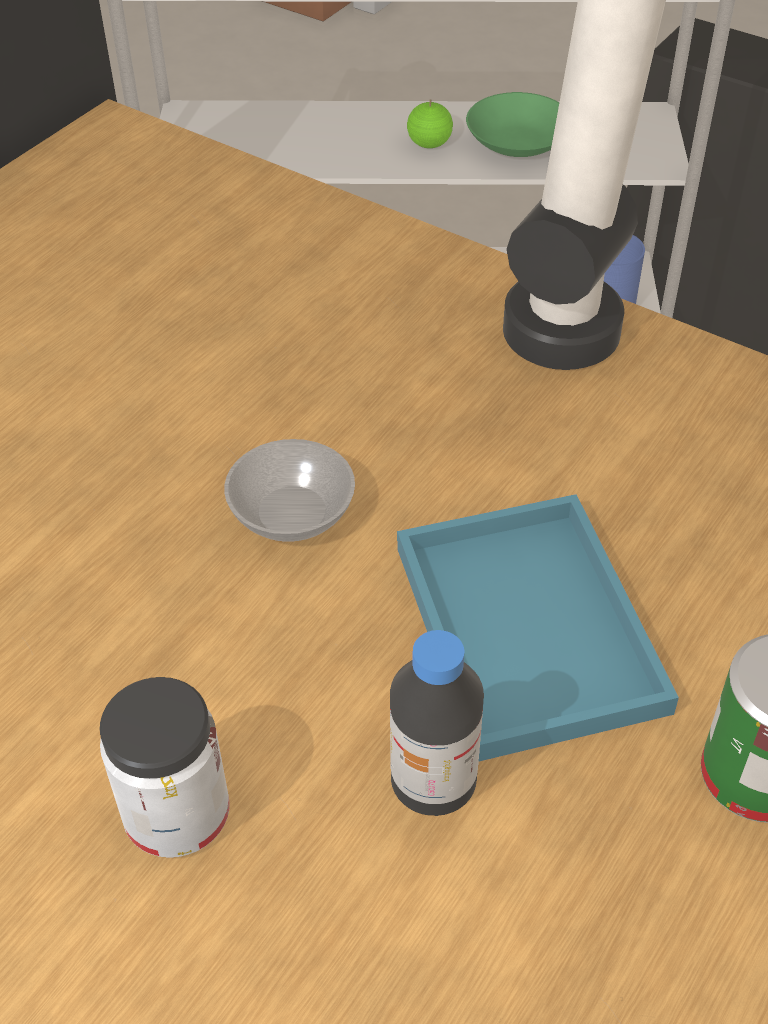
1. Where along the depth axis is the bowl at x=289, y=489, counting from the camera, in inches?
40.5
2. Camera-to-jar at x=164, y=766 range, in inches?
29.2
3. How far from the surface at x=630, y=309 is the surface at x=497, y=940, in inches?
24.3
4. Along the camera's optical axis, how much farther is the tray at x=537, y=623 than the bottle at x=435, y=726, in inches?
6.8
5. Tell me if the surface at x=445, y=410 is beyond 100 in from the camera.
no
6. Tell me how far into the scene the surface at x=532, y=746 sits, measured from the camera. Report lengths in inches.
34.3
